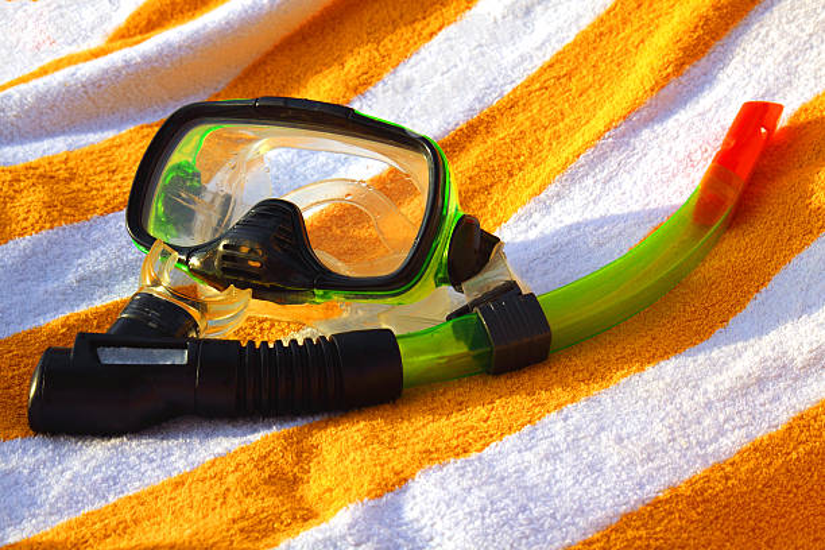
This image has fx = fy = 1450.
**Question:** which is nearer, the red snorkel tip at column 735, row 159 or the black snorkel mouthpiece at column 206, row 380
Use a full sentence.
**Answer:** In the depth comparison of the red snorkel tip at column 735, row 159 and the black snorkel mouthpiece at column 206, row 380, the closer one is the black snorkel mouthpiece.

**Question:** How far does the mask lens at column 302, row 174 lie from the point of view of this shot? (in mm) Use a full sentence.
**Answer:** The range from the camera to the mask lens at column 302, row 174 is 764 mm.

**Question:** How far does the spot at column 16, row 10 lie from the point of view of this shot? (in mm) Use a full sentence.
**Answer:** The spot at column 16, row 10 sits 903 mm from the camera.

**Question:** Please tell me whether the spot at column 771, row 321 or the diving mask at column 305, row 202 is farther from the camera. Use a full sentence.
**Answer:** Comparing the spot at column 771, row 321 with the diving mask at column 305, row 202, the object at greater depth is the diving mask at column 305, row 202.

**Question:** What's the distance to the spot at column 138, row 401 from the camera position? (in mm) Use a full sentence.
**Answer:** The image puts the spot at column 138, row 401 at a depth of 593 mm.

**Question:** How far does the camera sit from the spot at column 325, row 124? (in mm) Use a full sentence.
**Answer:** In this image, the depth of the spot at column 325, row 124 is roughly 693 mm.

